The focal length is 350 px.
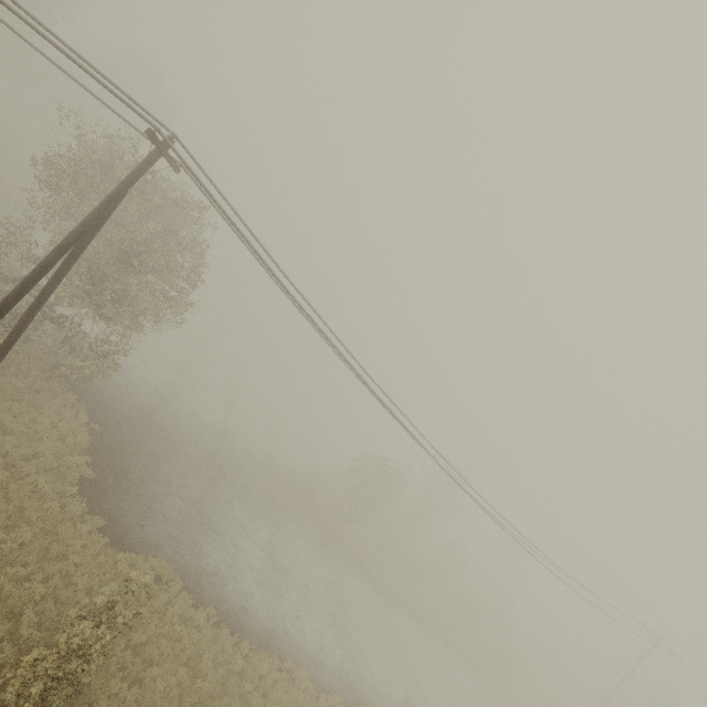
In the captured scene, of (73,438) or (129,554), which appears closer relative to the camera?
(129,554)

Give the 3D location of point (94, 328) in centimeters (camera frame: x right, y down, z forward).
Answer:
(-1789, -172, 2441)

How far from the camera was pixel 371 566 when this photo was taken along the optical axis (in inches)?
1089

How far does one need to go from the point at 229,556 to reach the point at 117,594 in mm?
8863

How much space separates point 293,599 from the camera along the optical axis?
1898cm

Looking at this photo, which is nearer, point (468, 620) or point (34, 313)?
point (34, 313)

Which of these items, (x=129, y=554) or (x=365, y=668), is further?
(x=365, y=668)

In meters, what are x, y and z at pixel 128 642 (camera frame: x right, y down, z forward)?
(-7.20, 9.26, 11.33)

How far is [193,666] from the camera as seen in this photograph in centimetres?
1230

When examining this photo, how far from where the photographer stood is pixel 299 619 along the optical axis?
718 inches

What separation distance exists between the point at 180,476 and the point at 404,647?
1862 cm

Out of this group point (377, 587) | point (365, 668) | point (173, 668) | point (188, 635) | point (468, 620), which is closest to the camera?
point (173, 668)

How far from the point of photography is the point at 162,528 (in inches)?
627

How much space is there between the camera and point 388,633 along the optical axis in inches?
917

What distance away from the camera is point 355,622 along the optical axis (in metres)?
21.6

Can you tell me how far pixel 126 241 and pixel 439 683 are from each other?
31984mm

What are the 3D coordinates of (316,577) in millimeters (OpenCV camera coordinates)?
(-2301, 13912, 21984)

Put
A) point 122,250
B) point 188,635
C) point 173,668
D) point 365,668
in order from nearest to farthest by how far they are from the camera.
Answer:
point 173,668 → point 188,635 → point 122,250 → point 365,668
